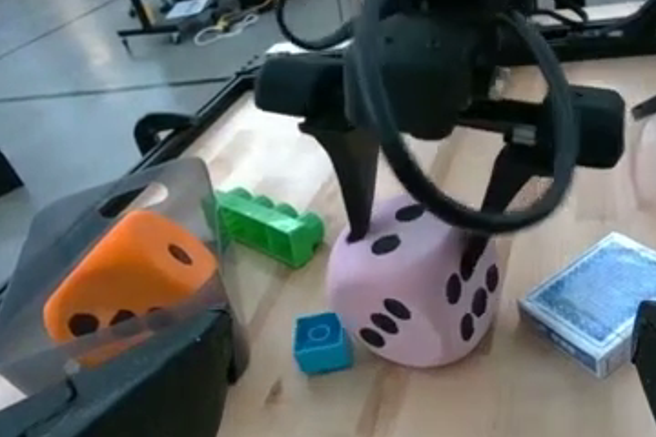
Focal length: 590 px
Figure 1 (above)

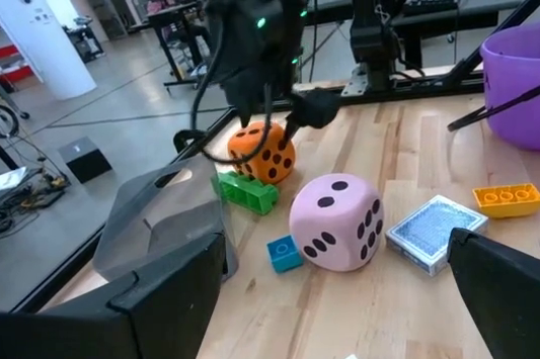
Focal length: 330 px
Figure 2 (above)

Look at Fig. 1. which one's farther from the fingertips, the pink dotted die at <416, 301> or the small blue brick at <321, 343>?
The small blue brick
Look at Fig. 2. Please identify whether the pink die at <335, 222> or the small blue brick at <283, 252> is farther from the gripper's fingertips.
The small blue brick
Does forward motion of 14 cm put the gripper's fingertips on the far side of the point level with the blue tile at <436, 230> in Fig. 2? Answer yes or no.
No
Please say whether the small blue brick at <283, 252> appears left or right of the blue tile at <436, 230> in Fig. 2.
Left
